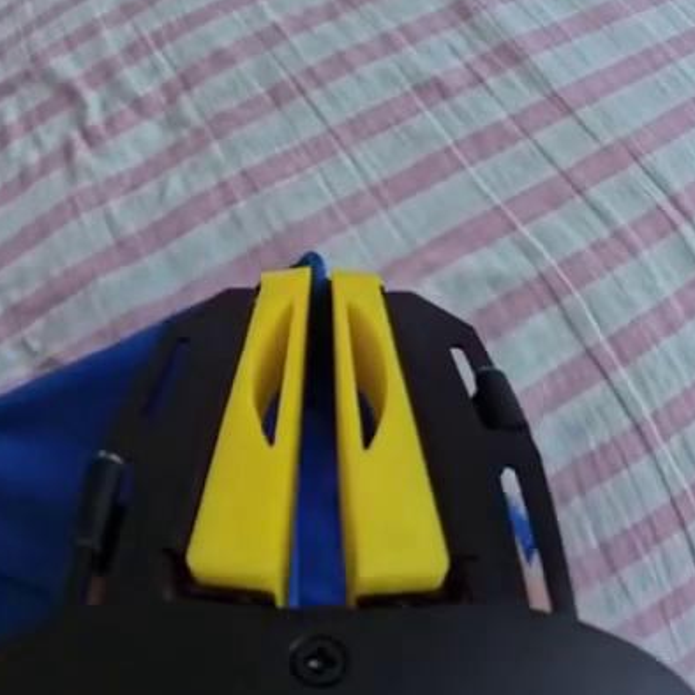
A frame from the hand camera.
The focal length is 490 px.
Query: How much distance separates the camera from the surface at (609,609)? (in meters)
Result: Its depth is about 0.224m.
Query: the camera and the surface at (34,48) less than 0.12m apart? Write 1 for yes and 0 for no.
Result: 0
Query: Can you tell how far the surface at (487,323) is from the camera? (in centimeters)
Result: The depth is 25.3cm.
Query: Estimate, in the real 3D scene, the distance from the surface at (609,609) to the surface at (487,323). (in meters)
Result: That's roughly 0.168m.
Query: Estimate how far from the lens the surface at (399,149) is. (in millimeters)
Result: Estimated at 272mm.
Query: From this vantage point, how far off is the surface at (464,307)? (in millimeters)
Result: Approximately 256mm.
